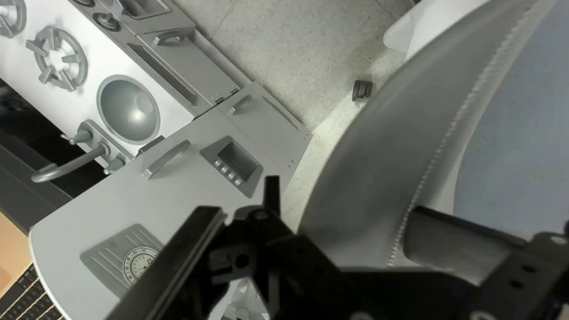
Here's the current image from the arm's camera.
farthest of the spot at pixel (127, 93) and the spot at pixel (308, 278) = spot at pixel (127, 93)
the spot at pixel (122, 65) or the spot at pixel (92, 284) farther away = spot at pixel (122, 65)
depth to the spot at pixel (30, 242) (centimetres) = 37.0
range the spot at pixel (127, 93) to the spot at pixel (30, 242) (centimetres) = 46.2
